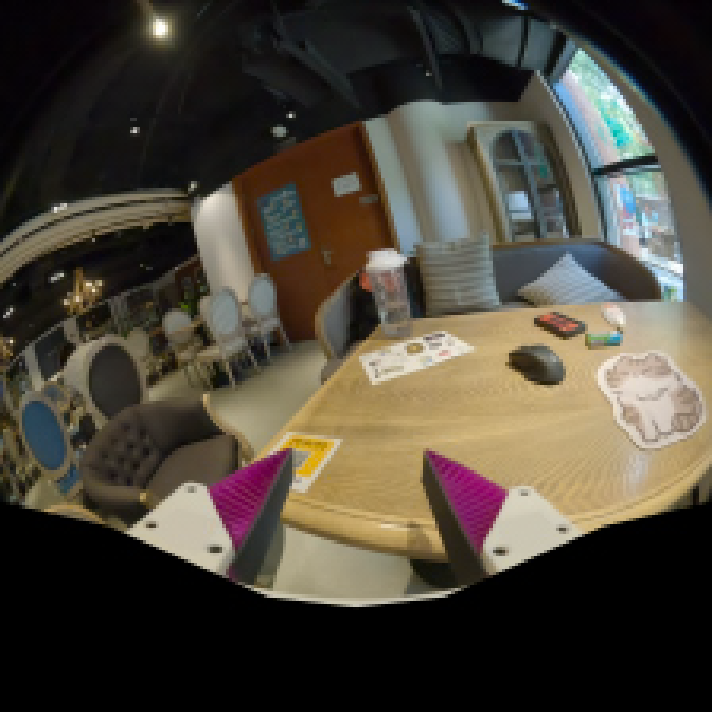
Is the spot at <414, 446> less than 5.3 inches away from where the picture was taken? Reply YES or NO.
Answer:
NO
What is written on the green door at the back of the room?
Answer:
The door is reddish-brown, not green.
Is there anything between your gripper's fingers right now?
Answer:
No, my gripper is open and isn't holding anything.
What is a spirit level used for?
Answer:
It shows whether a surface is perfectly horizontal or vertical.
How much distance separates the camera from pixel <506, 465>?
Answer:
9.9 inches
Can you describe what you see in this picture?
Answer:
An open gripper with purple-lined fingers faces a wooden table with a mouse, a clear cup, printed sheets and a cat-shaped mat, in a café-like room with chairs and a cushioned sofa.
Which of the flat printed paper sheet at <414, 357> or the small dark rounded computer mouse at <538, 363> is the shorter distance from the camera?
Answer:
the small dark rounded computer mouse
